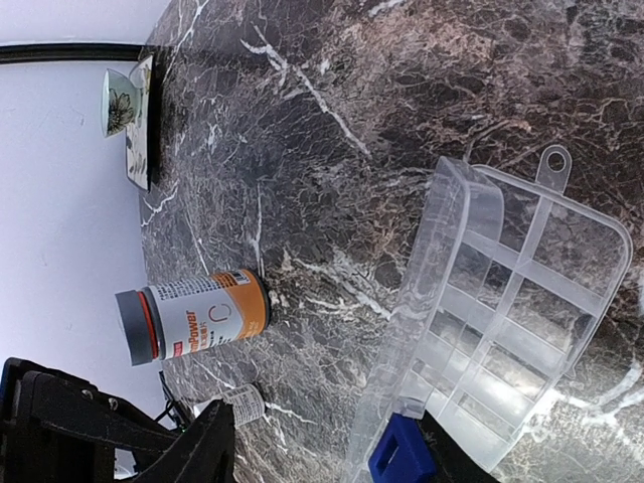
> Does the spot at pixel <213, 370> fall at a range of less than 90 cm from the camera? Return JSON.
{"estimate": true}
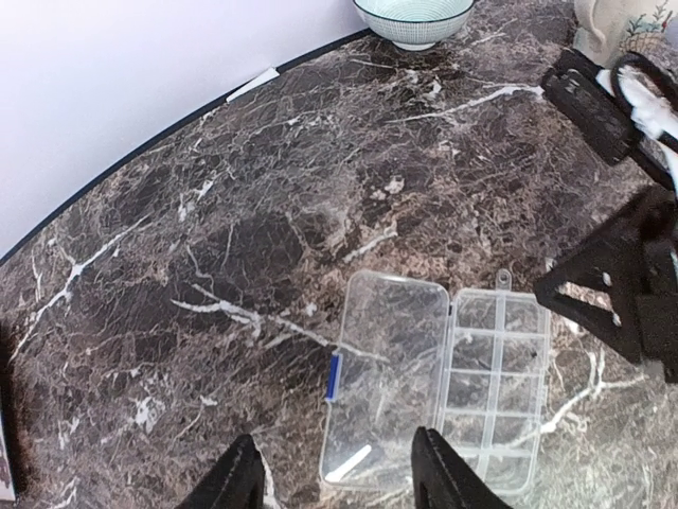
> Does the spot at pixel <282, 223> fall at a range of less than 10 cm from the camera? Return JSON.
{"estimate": false}
